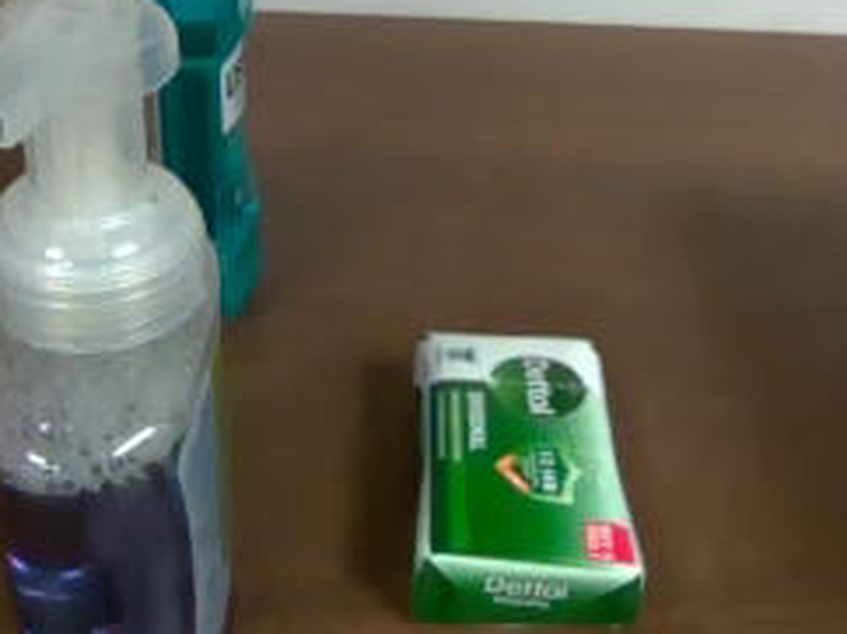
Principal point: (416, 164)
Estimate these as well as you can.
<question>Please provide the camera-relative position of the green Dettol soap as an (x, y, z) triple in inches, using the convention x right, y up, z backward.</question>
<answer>(1.1, -3.7, -11.0)</answer>
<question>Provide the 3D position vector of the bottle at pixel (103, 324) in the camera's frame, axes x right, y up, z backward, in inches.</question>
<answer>(-2.1, -1.1, -7.8)</answer>
